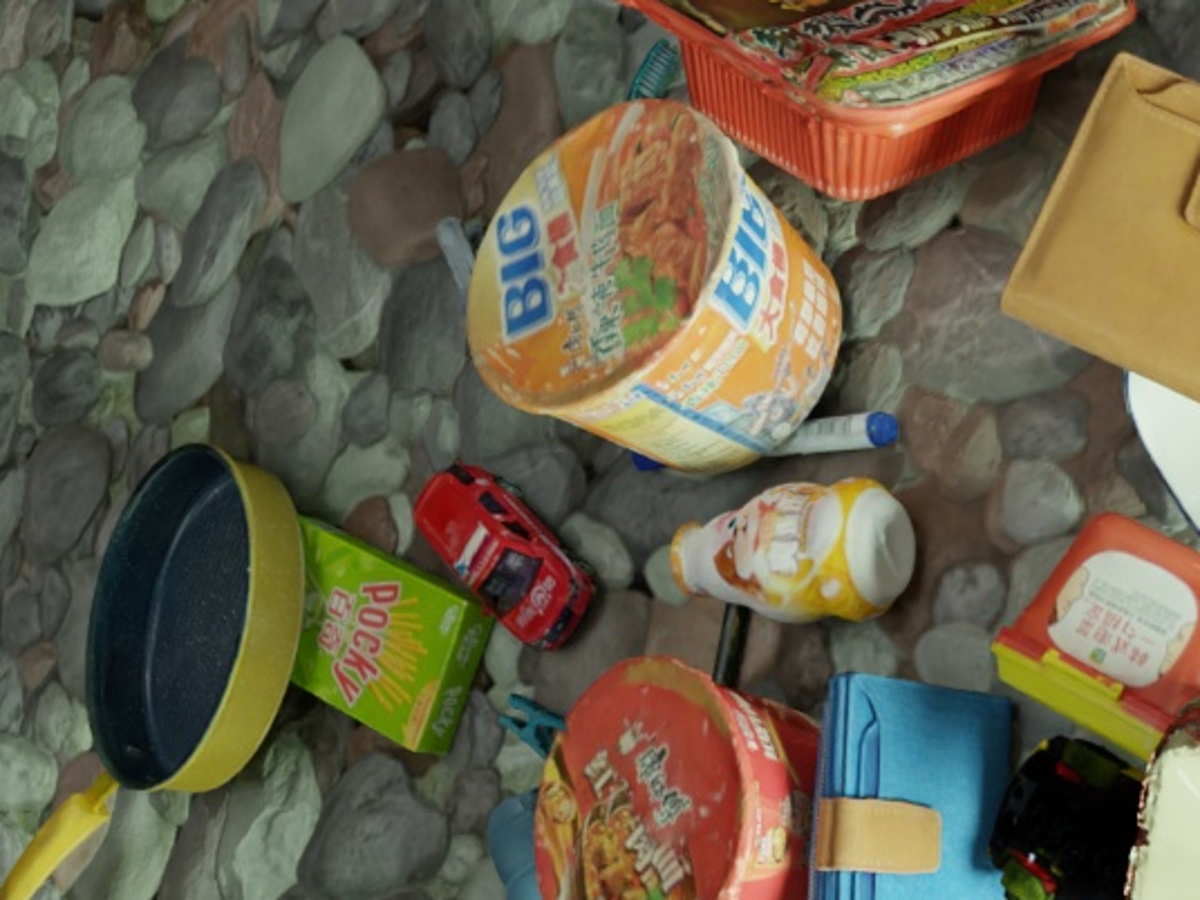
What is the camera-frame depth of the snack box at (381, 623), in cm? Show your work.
Edges: (300, 529), (495, 623)
Real size parallel to the image plane ≈ 11.7 cm
Size in the image = sqrt((495 - 300)^2 + (623 - 529)^2) = 216 px
Focal length ≈ 2050 px
Distance from the camera = focal length * real size / size in the image = 2050 * 11.7 / 216 = 111.0 cm
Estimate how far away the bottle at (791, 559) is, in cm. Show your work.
Edges: (667, 559), (916, 545)
Real size parallel to the image plane ≈ 11.1 cm
Size in the image = sqrt((916 - 667)^2 + (559 - 545)^2) = 249 px
Distance from the camera = focal length * real size / size in the image = 2050 * 11.1 / 249 = 91.4 cm
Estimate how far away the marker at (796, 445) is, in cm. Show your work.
Edges: (632, 455), (900, 428)
Real size parallel to the image plane ≈ 12.6 cm
Size in the image = sqrt((900 - 632)^2 + (455 - 428)^2) = 269 px
Distance from the camera = focal length * real size / size in the image = 2050 * 12.6 / 269 = 96.0 cm
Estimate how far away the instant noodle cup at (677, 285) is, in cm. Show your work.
Edges: (465, 299), (841, 301)
Real size parallel to the image plane ≈ 17.0 cm
Size in the image = sqrt((841 - 465)^2 + (301 - 299)^2) = 376 px
Distance from the camera = focal length * real size / size in the image = 2050 * 17.0 / 376 = 92.7 cm
